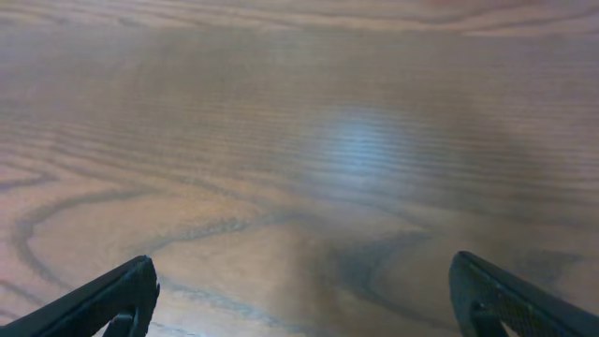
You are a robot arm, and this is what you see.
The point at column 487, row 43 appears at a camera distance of 0.249 m.
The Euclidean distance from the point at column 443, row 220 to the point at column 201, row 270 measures 0.152 m.
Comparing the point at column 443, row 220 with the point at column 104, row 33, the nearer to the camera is the point at column 443, row 220.
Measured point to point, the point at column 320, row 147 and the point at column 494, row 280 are 0.157 m apart.
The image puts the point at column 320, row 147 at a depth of 0.221 m.
